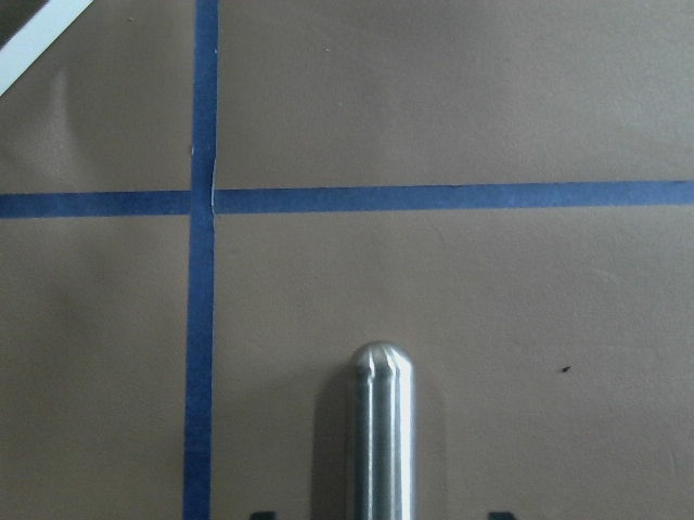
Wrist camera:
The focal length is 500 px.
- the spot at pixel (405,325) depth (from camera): 18.9 centimeters
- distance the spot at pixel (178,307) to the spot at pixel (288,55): 10.9 centimeters
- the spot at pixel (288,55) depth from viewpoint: 20.4 centimeters
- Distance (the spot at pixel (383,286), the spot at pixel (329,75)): 8.8 centimeters
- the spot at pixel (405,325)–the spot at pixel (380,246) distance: 3.1 centimeters
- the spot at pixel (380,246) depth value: 19.3 centimeters
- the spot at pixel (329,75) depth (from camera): 20.3 centimeters
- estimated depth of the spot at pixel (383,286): 19.1 centimeters
